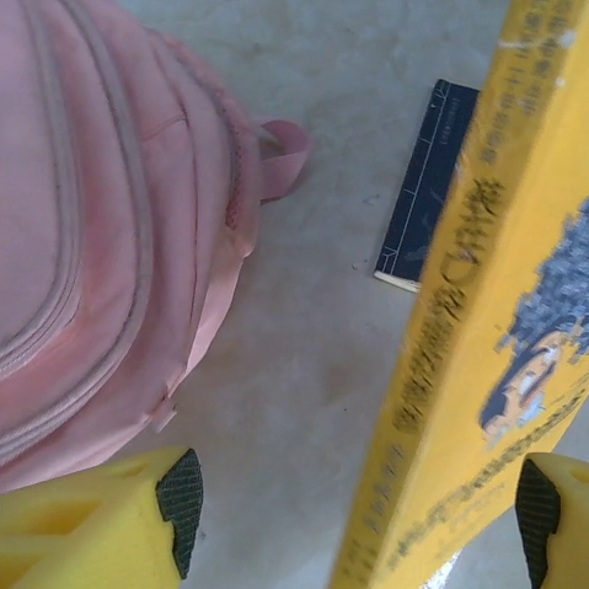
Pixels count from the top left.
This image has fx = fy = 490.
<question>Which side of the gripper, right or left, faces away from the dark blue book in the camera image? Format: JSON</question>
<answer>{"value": "left"}</answer>
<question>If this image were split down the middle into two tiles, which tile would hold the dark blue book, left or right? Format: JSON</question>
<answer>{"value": "right"}</answer>
